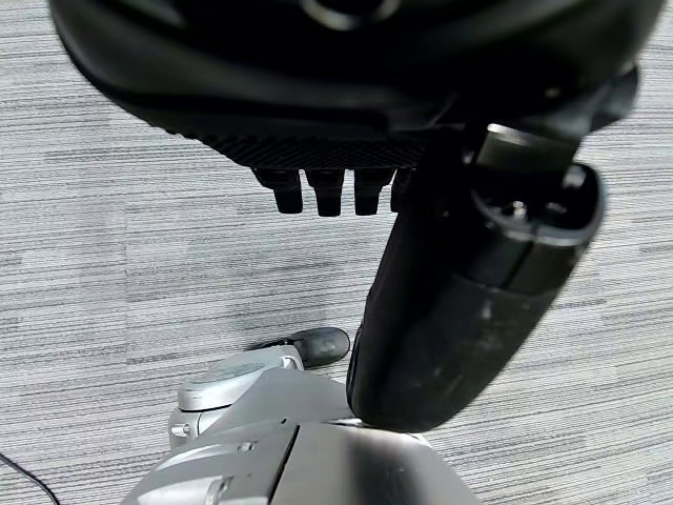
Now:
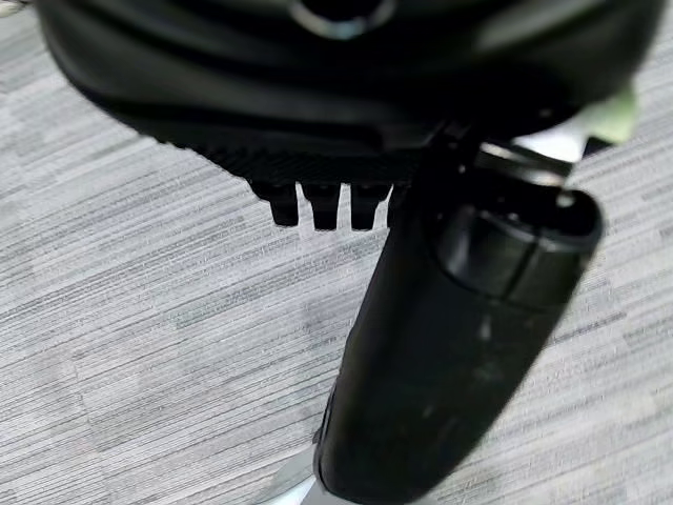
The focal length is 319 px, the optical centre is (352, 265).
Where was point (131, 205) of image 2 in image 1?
hidden
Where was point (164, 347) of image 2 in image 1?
[221, 225]
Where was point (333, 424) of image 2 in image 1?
on the gripper
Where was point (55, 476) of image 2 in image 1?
[70, 315]
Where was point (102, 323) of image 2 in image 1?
[166, 188]
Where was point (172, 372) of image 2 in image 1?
[223, 248]
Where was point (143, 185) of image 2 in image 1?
hidden
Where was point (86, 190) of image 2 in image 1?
hidden
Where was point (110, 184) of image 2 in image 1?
hidden
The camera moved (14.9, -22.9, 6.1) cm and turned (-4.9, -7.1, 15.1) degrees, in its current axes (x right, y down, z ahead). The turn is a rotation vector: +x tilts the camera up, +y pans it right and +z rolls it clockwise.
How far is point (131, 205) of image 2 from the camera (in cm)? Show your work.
Same point in image 1: hidden, so can't triangulate
Estimated depth: about 64.2 cm
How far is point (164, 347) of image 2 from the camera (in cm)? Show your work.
Same point in image 1: (221, 225)
Lens distortion: small
Without the rotation = (221, 225) rotated by (4.9, 7.1, -15.1) degrees = (255, 229)
Shift in y = 229 - 347 = -118 px
Pixels from centre = 229 - 265 = -36 px
Depth = (focal length * move down - pixels from centre * move ahead) / shift = (319 * (-22.9) - (-36) * 6.1) / (-118) = (-7305.1 - (-219.6)) / (-118) = -7085.5 / (-118) = 60.0 cm
